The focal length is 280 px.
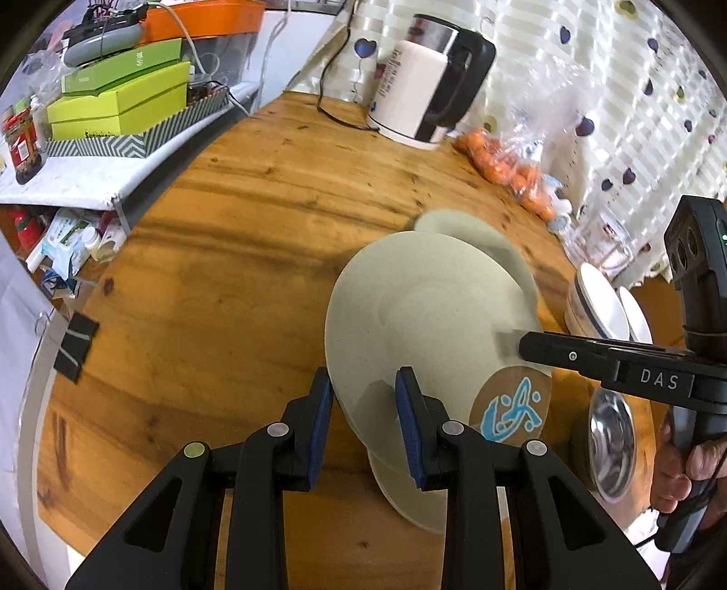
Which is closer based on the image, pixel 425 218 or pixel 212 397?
pixel 212 397

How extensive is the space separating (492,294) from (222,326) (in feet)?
0.599

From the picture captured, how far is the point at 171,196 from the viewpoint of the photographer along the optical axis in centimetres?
21.9

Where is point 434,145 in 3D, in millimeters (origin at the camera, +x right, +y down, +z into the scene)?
(127, -268, 437)

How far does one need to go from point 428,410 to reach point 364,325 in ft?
0.190

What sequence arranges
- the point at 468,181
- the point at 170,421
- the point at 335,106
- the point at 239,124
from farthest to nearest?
the point at 335,106 > the point at 468,181 > the point at 239,124 > the point at 170,421

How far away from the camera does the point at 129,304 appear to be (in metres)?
0.152

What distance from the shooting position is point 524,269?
0.279 m

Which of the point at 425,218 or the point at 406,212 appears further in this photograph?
the point at 406,212

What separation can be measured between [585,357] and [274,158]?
34.9 cm

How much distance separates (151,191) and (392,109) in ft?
1.276

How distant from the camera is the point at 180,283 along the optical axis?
17.6 centimetres

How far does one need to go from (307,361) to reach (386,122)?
411mm

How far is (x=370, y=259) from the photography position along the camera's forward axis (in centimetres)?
14.9

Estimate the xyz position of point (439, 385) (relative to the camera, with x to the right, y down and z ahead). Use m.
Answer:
(0.042, 0.050, 0.144)

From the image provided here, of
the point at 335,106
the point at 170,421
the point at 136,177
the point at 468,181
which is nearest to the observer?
the point at 170,421

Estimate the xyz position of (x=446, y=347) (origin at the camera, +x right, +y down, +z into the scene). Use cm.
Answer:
(4.8, 3.0, 15.5)

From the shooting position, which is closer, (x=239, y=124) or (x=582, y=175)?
(x=239, y=124)

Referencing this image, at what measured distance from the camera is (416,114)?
0.376 meters

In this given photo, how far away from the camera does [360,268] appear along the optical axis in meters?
0.144

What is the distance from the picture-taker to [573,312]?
0.254 meters

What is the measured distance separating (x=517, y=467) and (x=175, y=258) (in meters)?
0.244

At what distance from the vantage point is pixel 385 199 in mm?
300
